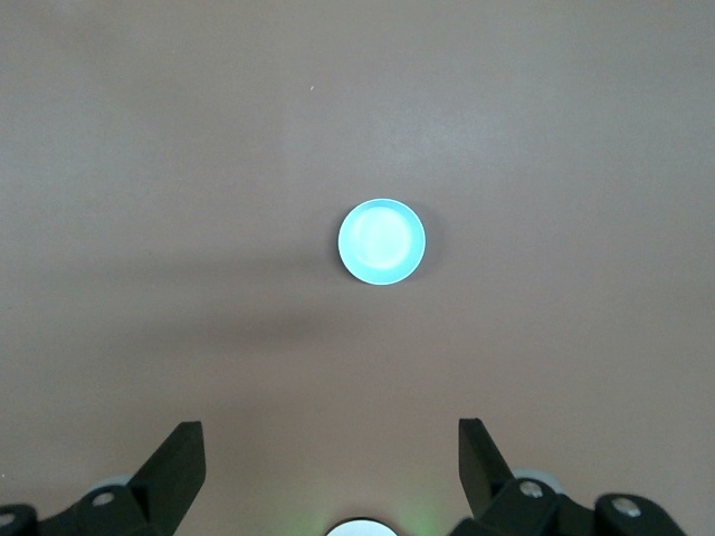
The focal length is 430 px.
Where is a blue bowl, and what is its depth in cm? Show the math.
Location: (381, 237)
Endpoints: (339, 241), (425, 241)
Size in the image = 425 − 339 = 86 px
Actual size ≈ 12.1 cm
Depth = focal length × actual size / size in the image = 430 × 12.1 / 86 = 60.5 cm
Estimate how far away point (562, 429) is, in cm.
69.3
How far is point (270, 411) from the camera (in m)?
0.683
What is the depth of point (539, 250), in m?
0.636
